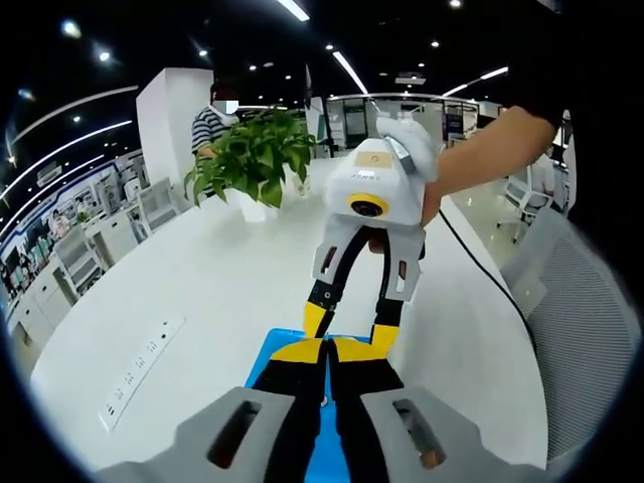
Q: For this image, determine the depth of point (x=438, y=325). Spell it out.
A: Twenty-six centimetres.
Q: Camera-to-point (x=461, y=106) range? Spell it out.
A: Four hundred twenty-four centimetres.
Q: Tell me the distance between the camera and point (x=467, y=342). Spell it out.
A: Twenty-two centimetres.
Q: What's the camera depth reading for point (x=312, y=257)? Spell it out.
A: Forty-five centimetres.
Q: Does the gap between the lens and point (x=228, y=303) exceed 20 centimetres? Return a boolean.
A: True
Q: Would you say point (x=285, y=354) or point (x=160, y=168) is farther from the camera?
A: Point (x=160, y=168).
